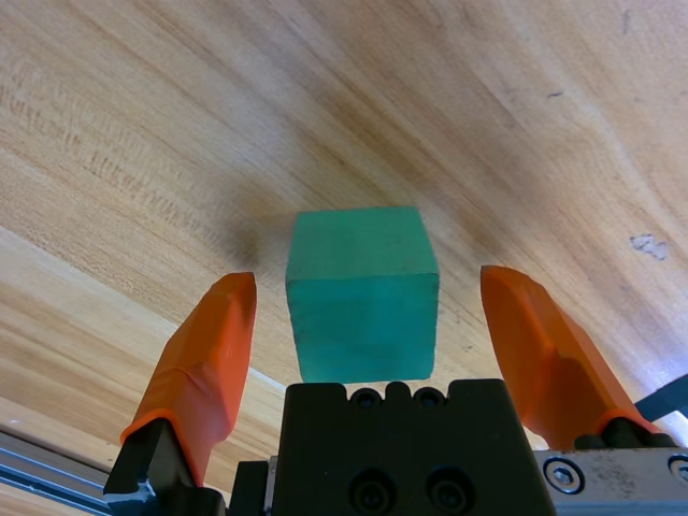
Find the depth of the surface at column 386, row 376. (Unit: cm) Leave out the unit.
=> 12.7
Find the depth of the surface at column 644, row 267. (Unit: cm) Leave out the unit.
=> 15.6
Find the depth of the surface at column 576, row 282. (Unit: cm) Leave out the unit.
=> 16.0
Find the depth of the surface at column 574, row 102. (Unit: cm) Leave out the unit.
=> 12.5
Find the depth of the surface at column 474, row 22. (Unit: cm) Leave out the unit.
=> 11.3
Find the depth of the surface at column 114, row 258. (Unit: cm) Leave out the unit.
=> 15.2
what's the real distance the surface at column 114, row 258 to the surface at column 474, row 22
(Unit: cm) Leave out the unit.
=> 14.0
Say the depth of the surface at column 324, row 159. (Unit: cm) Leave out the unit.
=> 13.4
